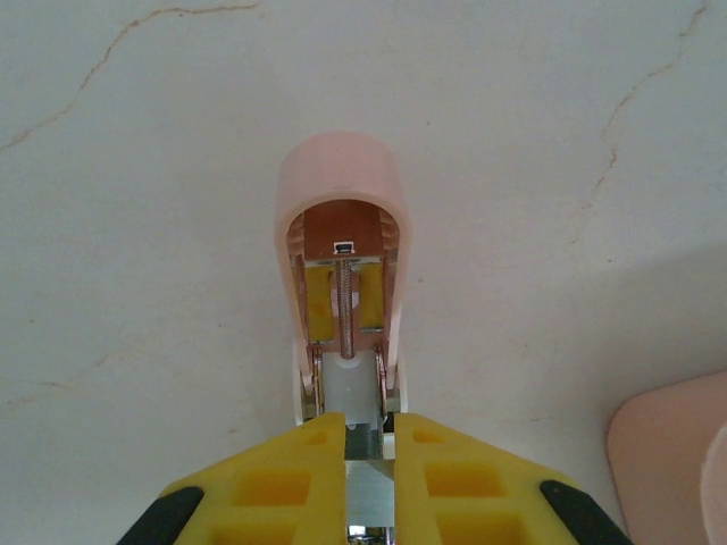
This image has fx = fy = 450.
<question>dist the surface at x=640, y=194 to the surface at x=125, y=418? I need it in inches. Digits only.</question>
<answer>6.7</answer>
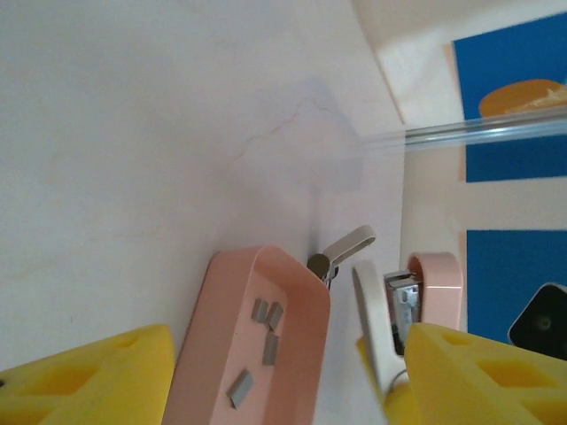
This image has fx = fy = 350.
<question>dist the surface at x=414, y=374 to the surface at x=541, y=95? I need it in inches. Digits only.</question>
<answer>32.2</answer>
